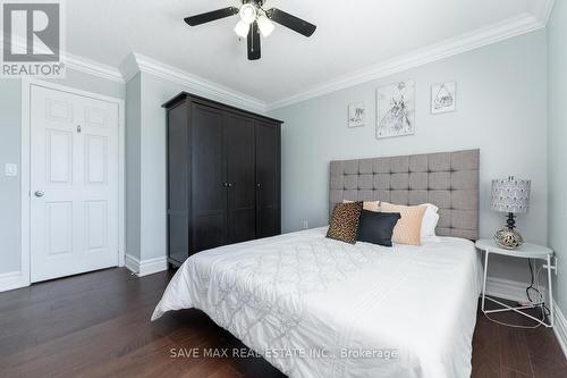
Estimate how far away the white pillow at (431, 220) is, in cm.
237.9
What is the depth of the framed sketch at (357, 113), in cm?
318.2
